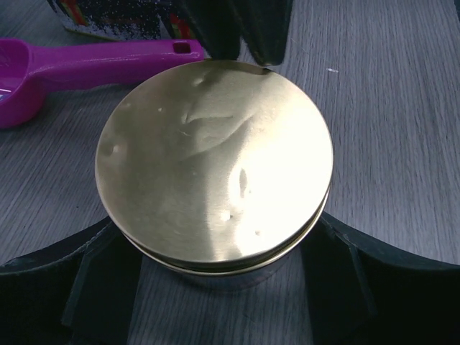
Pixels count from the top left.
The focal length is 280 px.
<question>Give the along-axis distance from the fingertip plane to the magenta scoop. Answer in metres. Round it. Digits only.</question>
<answer>0.08</answer>
<question>so is the magenta scoop left of the tool tip or what
(yes/no)</question>
<answer>Yes</answer>
<question>What's the camera's distance to the lid? Answer in metres. Round it. Digits only.</question>
<answer>0.09</answer>
